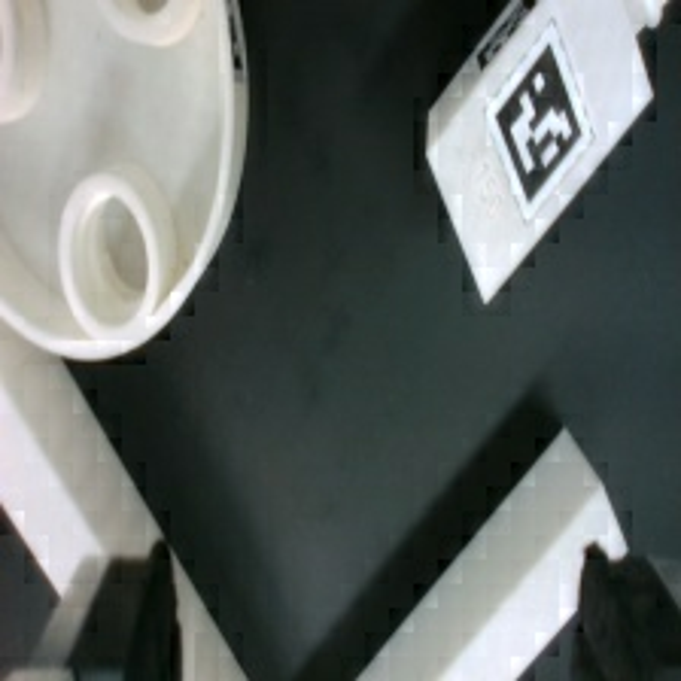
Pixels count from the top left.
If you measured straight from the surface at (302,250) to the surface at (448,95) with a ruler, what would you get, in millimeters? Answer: 65
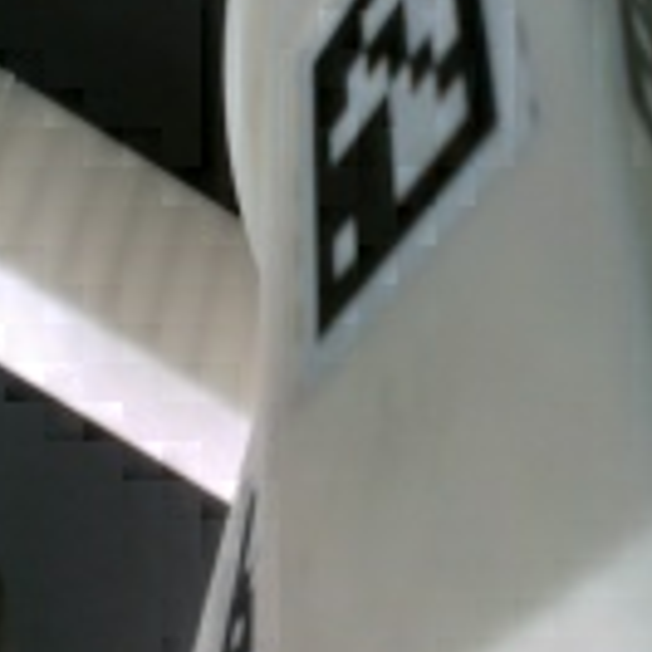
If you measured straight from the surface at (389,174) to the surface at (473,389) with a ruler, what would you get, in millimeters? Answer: 16
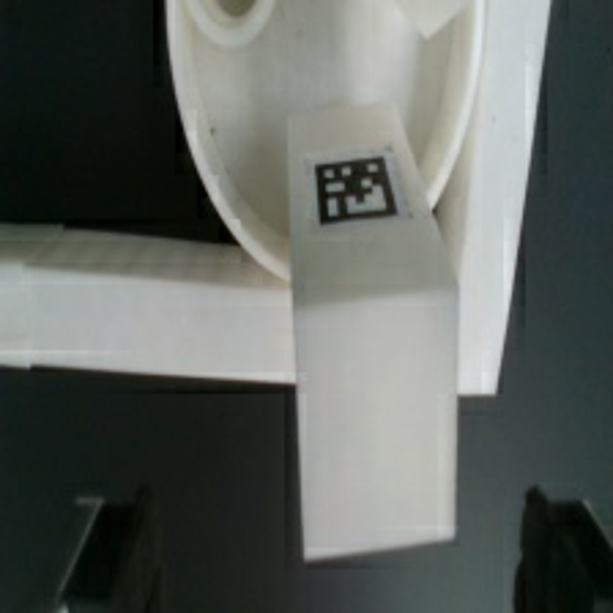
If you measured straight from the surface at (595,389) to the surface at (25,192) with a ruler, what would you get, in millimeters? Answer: 254
